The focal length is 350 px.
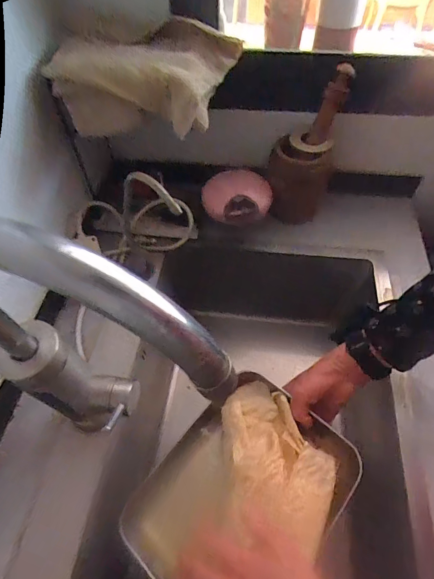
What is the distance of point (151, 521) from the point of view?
433 millimetres

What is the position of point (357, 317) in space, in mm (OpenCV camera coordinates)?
(287, 57, 711)

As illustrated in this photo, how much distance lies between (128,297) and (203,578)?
1.158ft

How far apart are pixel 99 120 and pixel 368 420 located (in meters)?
0.612

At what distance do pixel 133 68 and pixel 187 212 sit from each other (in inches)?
9.03

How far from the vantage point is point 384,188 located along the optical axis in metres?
0.689

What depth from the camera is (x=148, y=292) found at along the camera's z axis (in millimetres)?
147

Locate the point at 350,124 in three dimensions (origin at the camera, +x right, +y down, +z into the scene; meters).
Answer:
(0.230, -0.285, 0.601)

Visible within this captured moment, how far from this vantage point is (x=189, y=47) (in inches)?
18.77

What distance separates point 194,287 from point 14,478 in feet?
1.479

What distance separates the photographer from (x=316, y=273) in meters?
0.649

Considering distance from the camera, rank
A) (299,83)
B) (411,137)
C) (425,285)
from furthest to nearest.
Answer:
1. (411,137)
2. (299,83)
3. (425,285)

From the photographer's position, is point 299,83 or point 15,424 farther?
point 299,83

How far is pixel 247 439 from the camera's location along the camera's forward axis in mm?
446

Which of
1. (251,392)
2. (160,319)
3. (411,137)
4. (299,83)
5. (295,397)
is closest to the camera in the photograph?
(160,319)

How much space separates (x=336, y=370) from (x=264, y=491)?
0.167 metres

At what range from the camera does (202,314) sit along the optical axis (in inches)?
31.62

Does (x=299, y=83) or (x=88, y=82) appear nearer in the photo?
(x=88, y=82)

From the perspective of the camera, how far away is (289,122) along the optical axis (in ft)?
2.019

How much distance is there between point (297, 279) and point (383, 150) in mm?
281

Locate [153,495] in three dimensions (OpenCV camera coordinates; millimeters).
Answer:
(-83, 267, 452)

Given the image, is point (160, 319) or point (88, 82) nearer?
point (160, 319)

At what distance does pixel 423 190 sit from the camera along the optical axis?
67.3 centimetres
